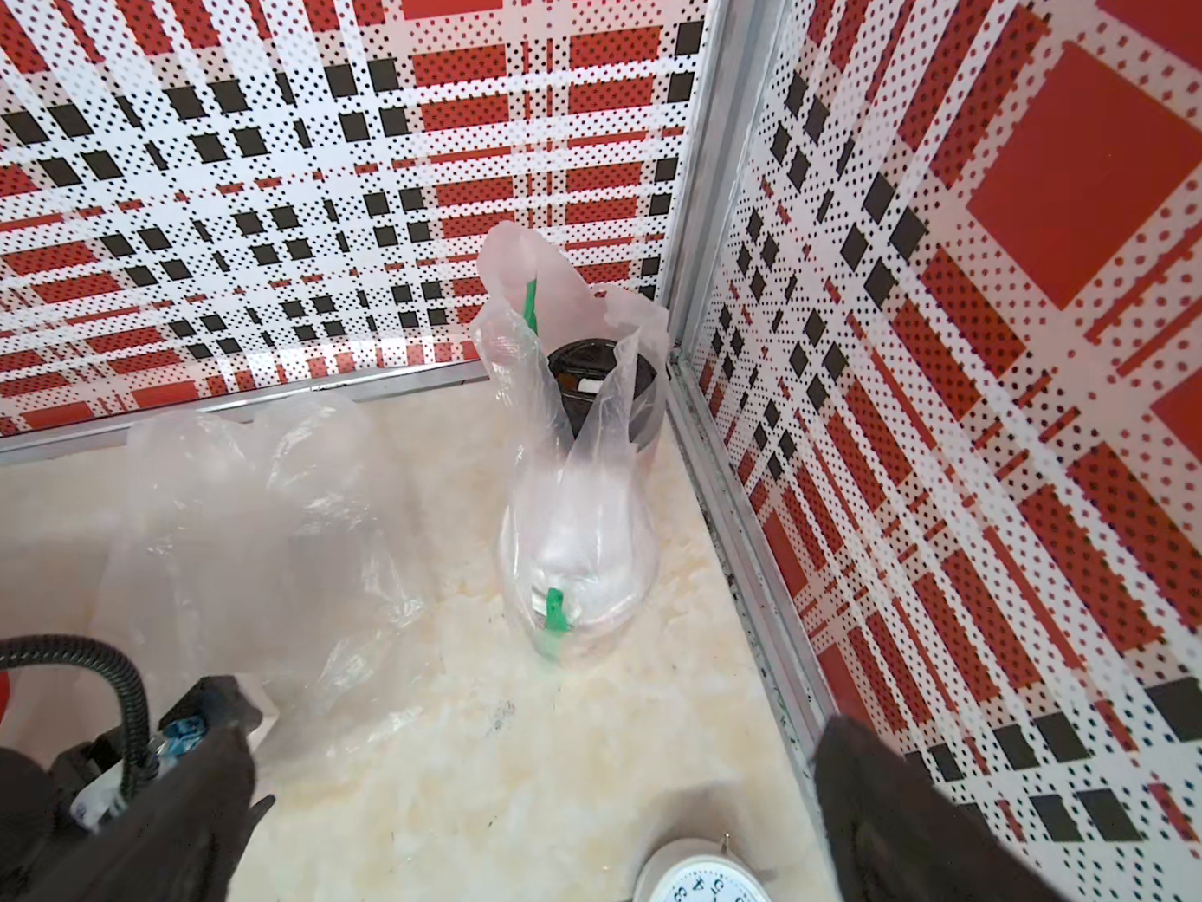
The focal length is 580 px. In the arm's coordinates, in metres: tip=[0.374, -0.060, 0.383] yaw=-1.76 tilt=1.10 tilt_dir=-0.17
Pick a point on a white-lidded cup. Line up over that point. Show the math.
White-lidded cup: at (583, 573)
Going straight down, the gripper lands at: (538, 863)
Gap right in the picture ≈ 0.024 m
Gap up in the picture ≈ 0.102 m
Picture right, in the arm's axes = (cos(yaw), sin(yaw)) = (cos(-1.76), sin(-1.76)) = (-0.188, -0.982)
Picture up, in the arm's axes = (-sin(yaw), cos(yaw)) = (0.982, -0.188)
Move = gap right × picture right + gap up × picture up = 0.024 × (-0.188, -0.982) + 0.102 × (0.982, -0.188) = (0.096, -0.043) m
Goal = tip + move = (0.374, -0.060) + (0.096, -0.043) = (0.470, -0.103) m
Distance to move = √(0.096² + (-0.043)²) = 0.105 m
Lined up to begin with (within 0.02 m)? 0.105 ≥ 0.02, so no
